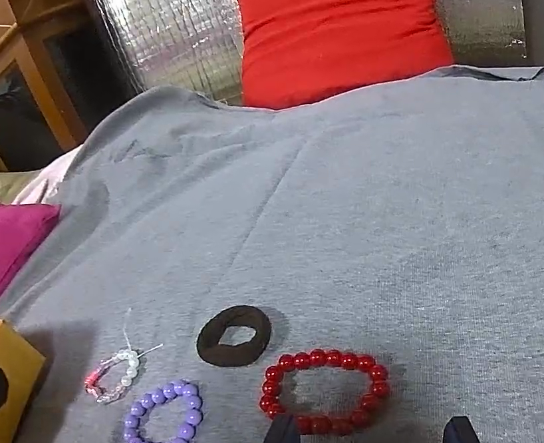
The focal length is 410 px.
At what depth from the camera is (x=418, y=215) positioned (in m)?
0.288

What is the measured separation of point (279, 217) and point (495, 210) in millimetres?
180

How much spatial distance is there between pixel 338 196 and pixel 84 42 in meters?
1.011

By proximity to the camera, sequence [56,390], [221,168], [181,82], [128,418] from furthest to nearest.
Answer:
[181,82] > [221,168] > [56,390] > [128,418]

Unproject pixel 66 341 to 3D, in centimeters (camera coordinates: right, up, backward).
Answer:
(-21.1, -10.4, -36.2)

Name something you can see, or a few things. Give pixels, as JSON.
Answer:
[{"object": "purple bracelet", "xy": [163, 422]}, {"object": "red bracelet", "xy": [324, 392]}]

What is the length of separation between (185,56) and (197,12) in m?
0.129

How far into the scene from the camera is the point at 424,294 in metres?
0.226

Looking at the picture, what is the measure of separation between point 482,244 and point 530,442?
13.8 centimetres

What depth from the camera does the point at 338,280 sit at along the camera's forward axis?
26.3 cm

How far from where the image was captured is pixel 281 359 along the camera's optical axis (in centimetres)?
22.1

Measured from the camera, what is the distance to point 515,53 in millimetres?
762

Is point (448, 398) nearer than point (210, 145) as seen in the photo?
Yes

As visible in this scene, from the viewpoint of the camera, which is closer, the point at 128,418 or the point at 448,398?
the point at 448,398

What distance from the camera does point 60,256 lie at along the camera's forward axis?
530mm

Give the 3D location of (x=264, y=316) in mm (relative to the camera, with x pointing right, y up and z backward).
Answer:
(-5, -59, -252)

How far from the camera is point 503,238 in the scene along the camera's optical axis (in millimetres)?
238

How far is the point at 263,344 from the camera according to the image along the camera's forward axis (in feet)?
0.780
